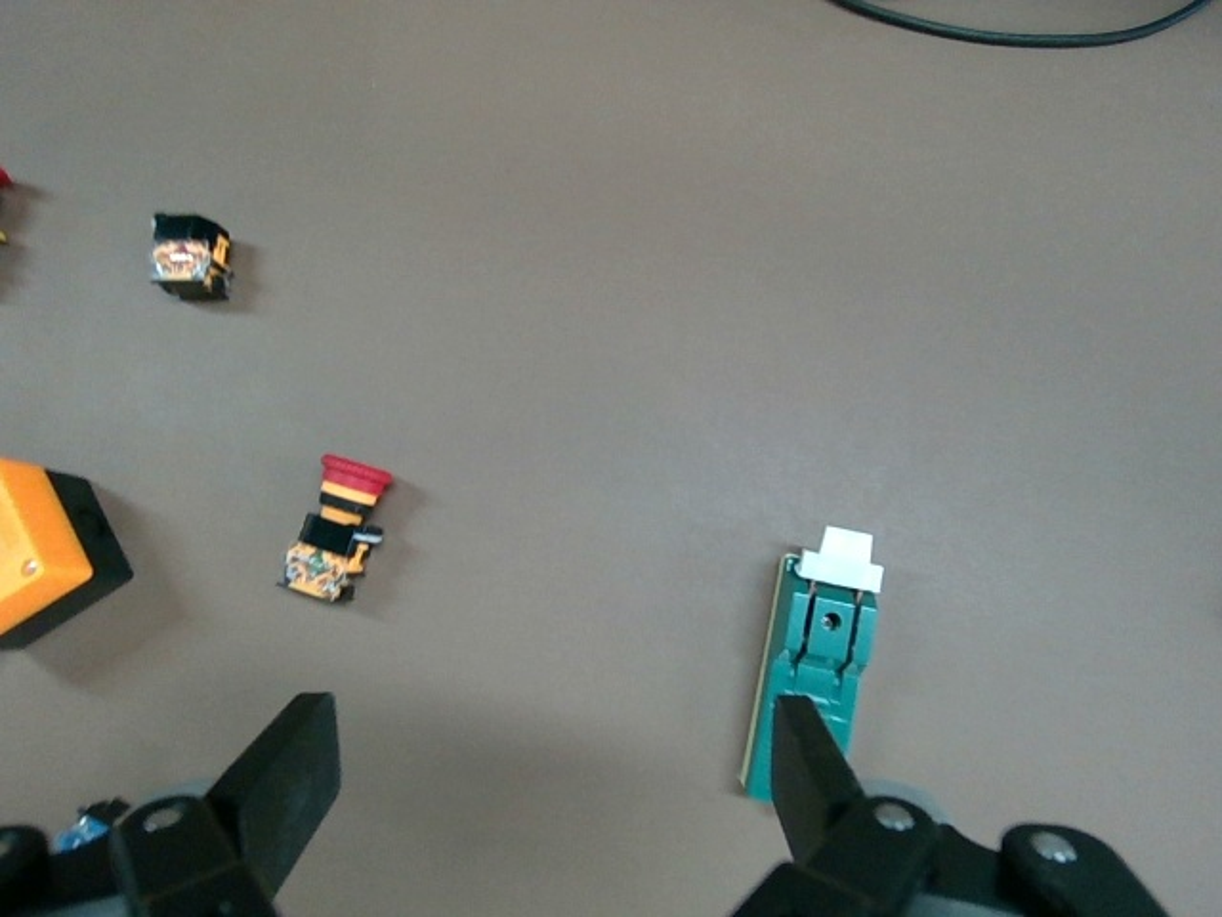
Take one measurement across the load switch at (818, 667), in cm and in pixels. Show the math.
Real span ≈ 4.8 cm
Edges: (762, 657), (862, 676)
Apparent span = √((862 − 762)² + (676 − 657)²) = 102 px
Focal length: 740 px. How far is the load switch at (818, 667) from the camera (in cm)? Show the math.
Depth = focal length × real span / apparent span = 740 × 4.8 / 102 = 34.8 cm
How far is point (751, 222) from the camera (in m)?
0.43
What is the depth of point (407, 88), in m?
0.47
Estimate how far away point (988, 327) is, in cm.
41.3
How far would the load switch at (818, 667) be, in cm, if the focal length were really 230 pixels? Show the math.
Depth = focal length × real span / apparent span = 230 × 4.8 / 102 = 10.8 cm
